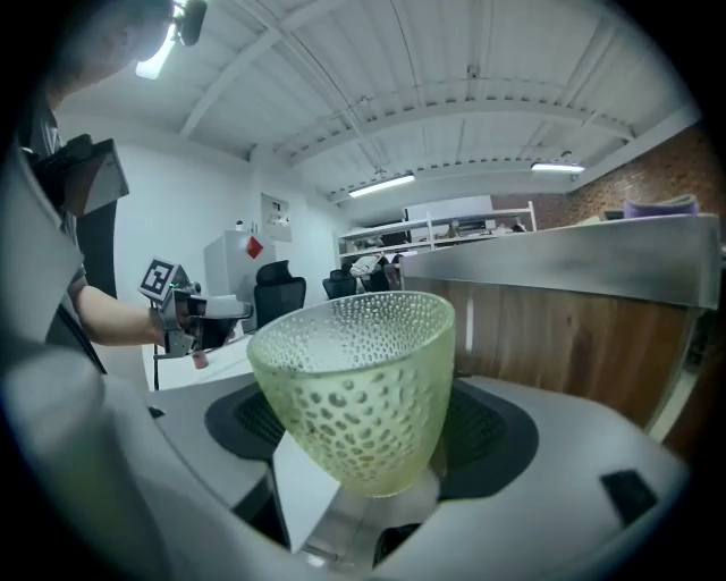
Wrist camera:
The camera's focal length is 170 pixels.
**Looking at this photo, what's the depth of the spot at (224, 331)?
1. 0.16 m 2. 0.07 m 3. 0.10 m 4. 0.24 m**
4

**Looking at this photo, what's the depth of the spot at (357, 202)?
1. 3.96 m 2. 6.29 m**
1

**Looking at this photo, what's the depth of the spot at (482, 228)?
1. 12.95 m 2. 27.31 m 3. 6.14 m 4. 2.91 m**
4

